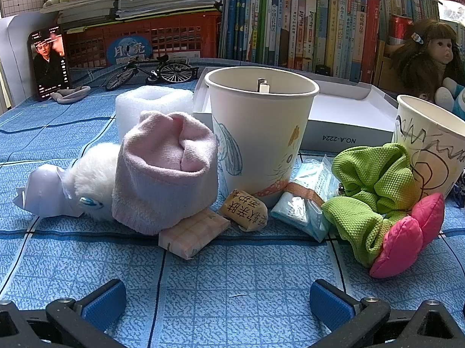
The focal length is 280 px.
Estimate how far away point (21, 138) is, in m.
0.32
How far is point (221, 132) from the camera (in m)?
0.18
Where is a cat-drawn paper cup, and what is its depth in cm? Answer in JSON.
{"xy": [261, 128], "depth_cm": 16.3}
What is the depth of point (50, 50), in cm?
43.9
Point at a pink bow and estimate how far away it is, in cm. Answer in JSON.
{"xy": [407, 238], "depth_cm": 13.4}
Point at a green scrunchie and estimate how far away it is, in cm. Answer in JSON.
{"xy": [373, 189], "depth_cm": 17.8}
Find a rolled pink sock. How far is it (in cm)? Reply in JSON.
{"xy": [165, 174], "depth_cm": 13.8}
